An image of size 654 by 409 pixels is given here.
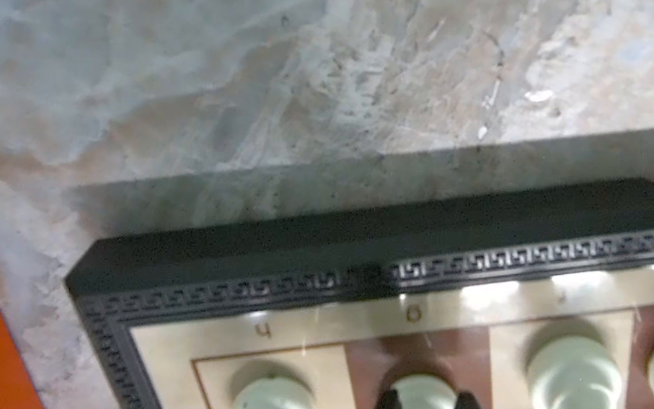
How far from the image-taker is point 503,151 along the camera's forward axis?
9.9 cm

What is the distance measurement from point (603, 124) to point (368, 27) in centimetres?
5.3

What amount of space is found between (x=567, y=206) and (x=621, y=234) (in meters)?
0.011

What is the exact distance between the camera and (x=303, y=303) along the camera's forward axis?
0.105m

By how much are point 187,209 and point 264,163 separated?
0.021m

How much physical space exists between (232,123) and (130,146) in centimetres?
2.2

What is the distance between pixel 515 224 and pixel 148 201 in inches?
3.10

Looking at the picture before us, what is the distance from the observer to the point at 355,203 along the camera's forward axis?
11.0 cm

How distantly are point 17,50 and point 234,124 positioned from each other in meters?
0.041

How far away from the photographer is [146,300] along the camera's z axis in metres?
0.108

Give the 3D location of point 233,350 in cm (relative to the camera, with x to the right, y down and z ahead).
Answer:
(-1.8, 2.8, 11.3)

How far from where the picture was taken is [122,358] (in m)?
0.116

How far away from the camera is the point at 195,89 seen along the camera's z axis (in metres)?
0.102

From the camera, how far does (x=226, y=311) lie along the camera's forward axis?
0.353ft

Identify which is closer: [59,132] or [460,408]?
[460,408]

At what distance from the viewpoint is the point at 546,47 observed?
8.7cm

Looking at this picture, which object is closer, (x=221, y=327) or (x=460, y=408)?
(x=460, y=408)

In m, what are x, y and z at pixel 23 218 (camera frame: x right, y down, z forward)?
(-0.064, 0.001, 0.123)

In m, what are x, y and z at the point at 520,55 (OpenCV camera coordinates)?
(0.038, -0.027, 0.088)

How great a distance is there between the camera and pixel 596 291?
0.311ft
